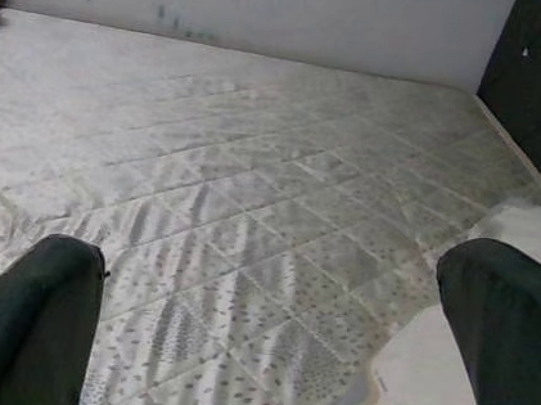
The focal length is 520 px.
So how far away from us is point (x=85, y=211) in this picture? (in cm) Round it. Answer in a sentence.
The z-distance from the camera to point (x=85, y=211) is 68 cm.
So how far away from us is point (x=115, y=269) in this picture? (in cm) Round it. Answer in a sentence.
The z-distance from the camera to point (x=115, y=269) is 60 cm.
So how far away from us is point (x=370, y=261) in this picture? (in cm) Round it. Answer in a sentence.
The z-distance from the camera to point (x=370, y=261) is 71 cm.
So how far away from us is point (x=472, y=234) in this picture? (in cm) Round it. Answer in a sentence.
The z-distance from the camera to point (x=472, y=234) is 70 cm.
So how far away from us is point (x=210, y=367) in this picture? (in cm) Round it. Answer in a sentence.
The z-distance from the camera to point (x=210, y=367) is 51 cm.
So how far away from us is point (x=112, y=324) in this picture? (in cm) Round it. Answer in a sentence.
The z-distance from the camera to point (x=112, y=324) is 53 cm.
